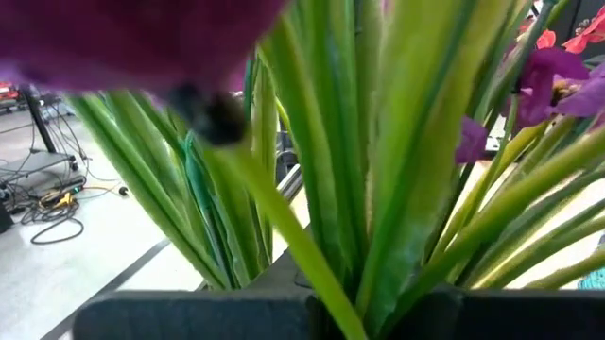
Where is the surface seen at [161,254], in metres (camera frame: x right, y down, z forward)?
(-0.777, 0.441, 1.644)

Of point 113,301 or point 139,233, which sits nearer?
point 113,301

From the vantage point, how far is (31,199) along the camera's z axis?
2209 millimetres

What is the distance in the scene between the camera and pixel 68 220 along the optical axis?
1.965 meters

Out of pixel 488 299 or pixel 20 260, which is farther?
pixel 20 260

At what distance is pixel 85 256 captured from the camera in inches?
65.26

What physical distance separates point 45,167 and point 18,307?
154.8 cm

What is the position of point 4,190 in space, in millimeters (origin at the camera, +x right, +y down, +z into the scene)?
(-2185, 126, 2203)

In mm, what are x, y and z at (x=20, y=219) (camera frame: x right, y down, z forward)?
(-1878, 308, 1998)

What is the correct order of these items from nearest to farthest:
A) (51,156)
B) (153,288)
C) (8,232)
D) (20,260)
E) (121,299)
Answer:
1. (121,299)
2. (153,288)
3. (20,260)
4. (8,232)
5. (51,156)

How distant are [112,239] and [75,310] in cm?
49.1

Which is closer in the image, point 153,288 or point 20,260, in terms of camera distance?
point 153,288

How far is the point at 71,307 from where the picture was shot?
1363 millimetres

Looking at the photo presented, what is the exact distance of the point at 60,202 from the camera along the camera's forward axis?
2151 millimetres

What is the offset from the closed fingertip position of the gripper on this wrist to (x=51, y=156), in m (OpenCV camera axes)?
(-2.235, -0.165, 2.546)

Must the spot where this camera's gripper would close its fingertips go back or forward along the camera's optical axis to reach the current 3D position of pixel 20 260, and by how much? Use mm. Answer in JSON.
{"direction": "forward", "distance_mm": 1538}

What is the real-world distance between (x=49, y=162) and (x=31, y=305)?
1.616 m

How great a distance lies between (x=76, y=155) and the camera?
278.1cm

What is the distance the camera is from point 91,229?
1.863m

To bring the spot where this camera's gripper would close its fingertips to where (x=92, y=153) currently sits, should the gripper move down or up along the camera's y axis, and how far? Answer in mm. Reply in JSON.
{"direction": "up", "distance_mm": 206}

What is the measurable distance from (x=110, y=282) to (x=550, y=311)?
1.818 meters

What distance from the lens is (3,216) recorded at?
1884 mm

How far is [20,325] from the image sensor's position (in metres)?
1.293

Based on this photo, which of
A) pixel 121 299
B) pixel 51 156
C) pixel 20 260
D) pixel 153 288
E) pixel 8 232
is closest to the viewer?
pixel 121 299

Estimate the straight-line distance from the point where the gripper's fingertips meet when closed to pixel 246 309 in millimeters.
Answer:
77

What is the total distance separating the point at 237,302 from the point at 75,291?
1.858 metres

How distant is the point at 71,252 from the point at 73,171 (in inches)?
47.26
